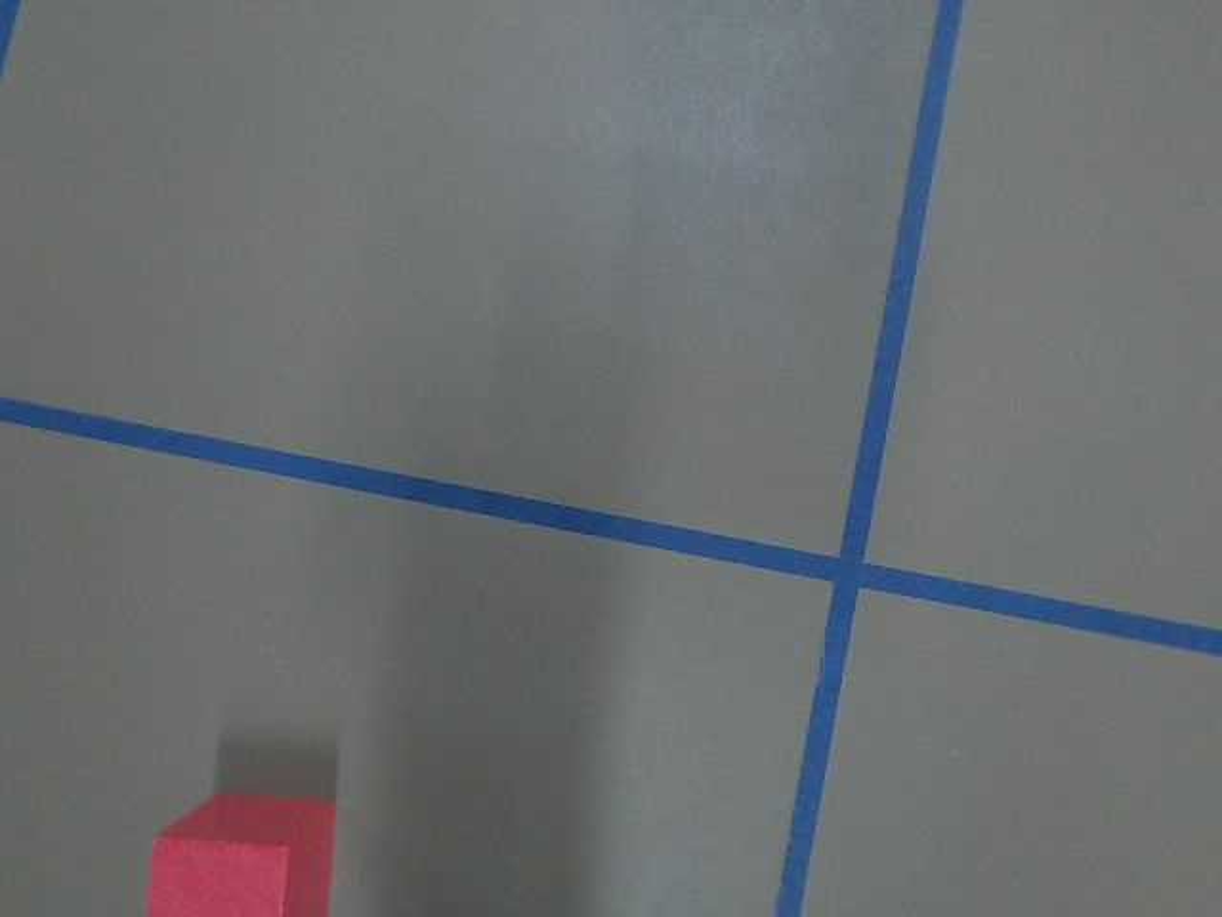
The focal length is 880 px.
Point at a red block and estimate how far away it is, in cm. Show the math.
Position in the image: (249, 854)
Edge pixels: (153, 855), (331, 855)
Span in the image = 331 − 153 = 178 px
True span ≈ 6.6 cm
Depth = focal length × true span ÷ span in the image = 880 × 6.6 ÷ 178 = 32.6 cm
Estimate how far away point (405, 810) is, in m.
0.364
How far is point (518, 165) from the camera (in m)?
0.376
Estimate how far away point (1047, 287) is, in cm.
36.6
